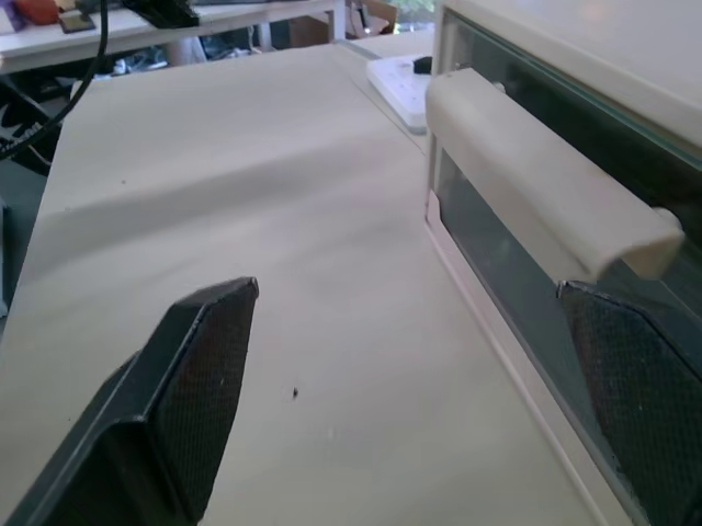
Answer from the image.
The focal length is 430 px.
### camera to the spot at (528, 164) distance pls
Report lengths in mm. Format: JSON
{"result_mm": 155}

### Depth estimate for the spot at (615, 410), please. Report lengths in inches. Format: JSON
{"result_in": 3.1}

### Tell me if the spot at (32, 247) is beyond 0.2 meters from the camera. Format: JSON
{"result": true}

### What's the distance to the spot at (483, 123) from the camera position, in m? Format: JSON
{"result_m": 0.180}

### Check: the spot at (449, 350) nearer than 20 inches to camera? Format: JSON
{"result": true}

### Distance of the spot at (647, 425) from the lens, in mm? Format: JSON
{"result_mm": 70}

